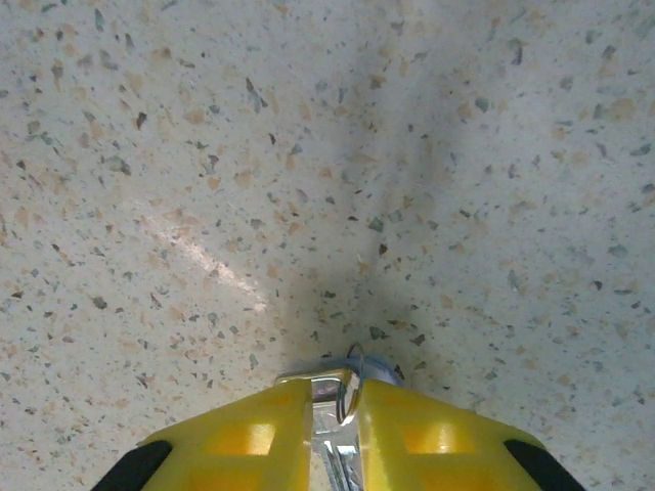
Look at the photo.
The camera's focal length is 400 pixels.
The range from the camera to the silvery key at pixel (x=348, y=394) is 3.9 inches.
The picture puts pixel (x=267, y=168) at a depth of 3.4 inches.
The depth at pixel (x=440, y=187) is 3.3 inches.
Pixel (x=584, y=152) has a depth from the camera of 3.1 inches.
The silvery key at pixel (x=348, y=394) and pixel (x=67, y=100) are 3.7 inches apart.
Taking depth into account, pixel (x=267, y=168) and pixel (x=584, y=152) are 2.5 inches apart.
